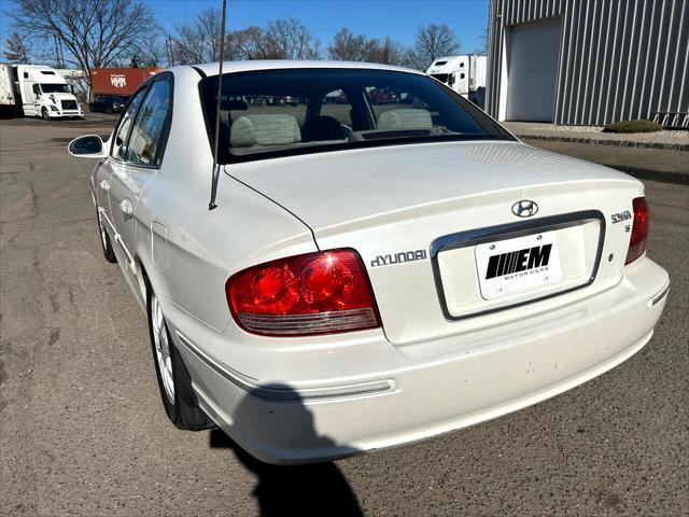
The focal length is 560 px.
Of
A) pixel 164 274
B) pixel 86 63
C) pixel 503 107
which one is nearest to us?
pixel 164 274

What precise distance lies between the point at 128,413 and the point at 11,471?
521 mm

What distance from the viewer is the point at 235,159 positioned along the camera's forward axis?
2.21 meters

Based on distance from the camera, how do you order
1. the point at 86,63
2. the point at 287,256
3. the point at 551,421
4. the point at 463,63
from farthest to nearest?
the point at 86,63, the point at 463,63, the point at 551,421, the point at 287,256

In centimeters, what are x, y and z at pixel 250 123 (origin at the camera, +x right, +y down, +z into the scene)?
(-40, -58, 242)

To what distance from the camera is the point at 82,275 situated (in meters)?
4.69

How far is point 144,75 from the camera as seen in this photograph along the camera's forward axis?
144ft

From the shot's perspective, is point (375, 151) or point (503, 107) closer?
point (375, 151)

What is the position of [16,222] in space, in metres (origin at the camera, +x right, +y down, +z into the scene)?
(-3.94, -0.43, 6.77)

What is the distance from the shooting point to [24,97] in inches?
1442

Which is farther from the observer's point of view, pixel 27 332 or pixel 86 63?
pixel 86 63

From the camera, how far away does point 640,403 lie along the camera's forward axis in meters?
2.64

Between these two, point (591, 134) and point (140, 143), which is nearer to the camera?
point (140, 143)

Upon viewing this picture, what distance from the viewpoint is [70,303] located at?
4.09 meters

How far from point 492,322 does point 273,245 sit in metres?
0.76

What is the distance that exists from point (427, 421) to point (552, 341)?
50cm

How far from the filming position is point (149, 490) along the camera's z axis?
2.14 metres

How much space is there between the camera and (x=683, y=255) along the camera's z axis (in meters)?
4.81

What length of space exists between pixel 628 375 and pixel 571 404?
1.54 ft

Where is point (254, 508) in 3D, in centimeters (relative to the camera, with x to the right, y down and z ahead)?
(-33, 91, 204)

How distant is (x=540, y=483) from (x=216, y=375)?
131 centimetres

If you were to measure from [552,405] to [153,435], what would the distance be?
5.99 ft

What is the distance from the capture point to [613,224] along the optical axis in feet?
6.80
